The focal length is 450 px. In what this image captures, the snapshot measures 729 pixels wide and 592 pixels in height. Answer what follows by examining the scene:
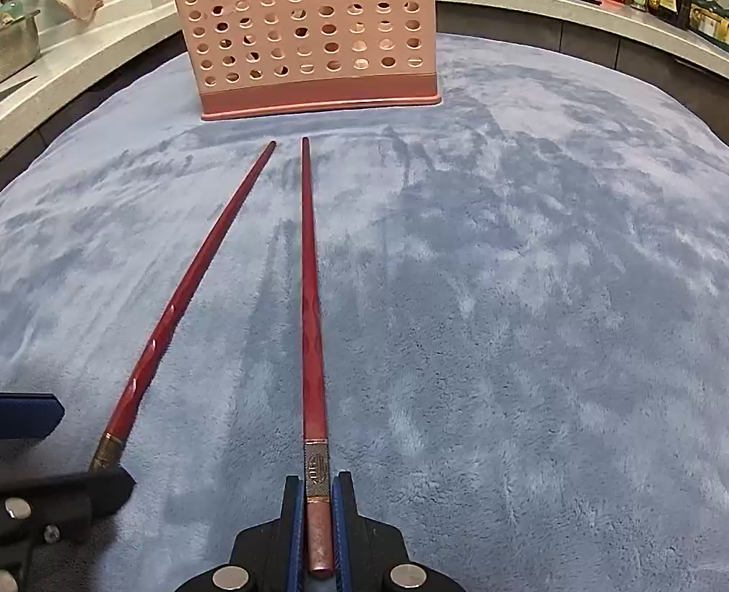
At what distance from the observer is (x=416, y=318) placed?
166 millimetres

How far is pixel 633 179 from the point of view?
0.766 ft

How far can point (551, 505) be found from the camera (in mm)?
113

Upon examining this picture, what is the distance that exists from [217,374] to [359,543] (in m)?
0.092

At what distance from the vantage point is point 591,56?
0.716 m

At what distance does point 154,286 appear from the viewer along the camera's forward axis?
18.9 cm

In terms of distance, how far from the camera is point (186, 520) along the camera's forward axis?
115mm

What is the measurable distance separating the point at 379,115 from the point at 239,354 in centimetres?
20.9

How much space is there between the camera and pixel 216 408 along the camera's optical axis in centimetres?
14.3

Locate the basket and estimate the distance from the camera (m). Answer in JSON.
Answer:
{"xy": [309, 32], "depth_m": 0.276}

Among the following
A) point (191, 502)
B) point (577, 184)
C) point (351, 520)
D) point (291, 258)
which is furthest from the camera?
point (577, 184)

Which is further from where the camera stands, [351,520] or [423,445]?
[423,445]

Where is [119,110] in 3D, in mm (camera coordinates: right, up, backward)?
(-246, 208, -393)

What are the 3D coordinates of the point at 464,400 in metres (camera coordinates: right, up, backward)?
(0.033, -0.033, -0.141)

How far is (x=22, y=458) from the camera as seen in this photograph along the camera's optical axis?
129 mm

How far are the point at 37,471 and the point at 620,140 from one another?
381 millimetres

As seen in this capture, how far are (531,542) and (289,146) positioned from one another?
0.810ft

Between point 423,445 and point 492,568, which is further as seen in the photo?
point 423,445
